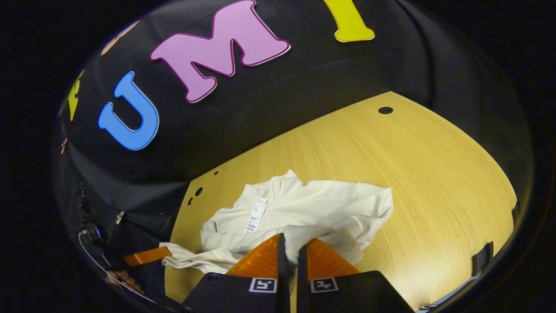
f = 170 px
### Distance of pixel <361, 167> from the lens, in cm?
About 35.9 centimeters.

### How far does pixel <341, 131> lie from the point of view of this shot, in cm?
About 50.8 centimeters.

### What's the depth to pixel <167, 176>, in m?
About 0.635 meters.

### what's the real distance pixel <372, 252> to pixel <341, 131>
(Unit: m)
About 0.425 meters.

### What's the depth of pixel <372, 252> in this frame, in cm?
About 19.8 centimeters.

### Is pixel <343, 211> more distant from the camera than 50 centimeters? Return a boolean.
False

